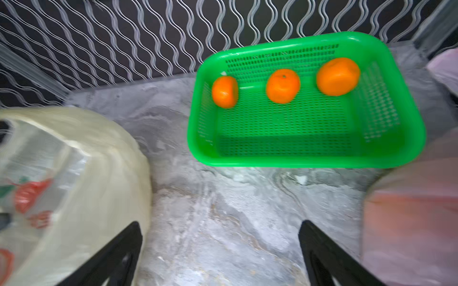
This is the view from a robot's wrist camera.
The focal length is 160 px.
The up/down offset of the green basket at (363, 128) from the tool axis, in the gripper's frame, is 4.0 centimetres down.
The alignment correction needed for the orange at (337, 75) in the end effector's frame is 23.8 centimetres right and 5.1 centimetres up.
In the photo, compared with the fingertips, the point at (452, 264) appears lower.
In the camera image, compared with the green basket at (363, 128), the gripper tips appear lower.
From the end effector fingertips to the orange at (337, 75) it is 38.1 centimetres.
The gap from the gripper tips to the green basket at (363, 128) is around 38.2 centimetres.
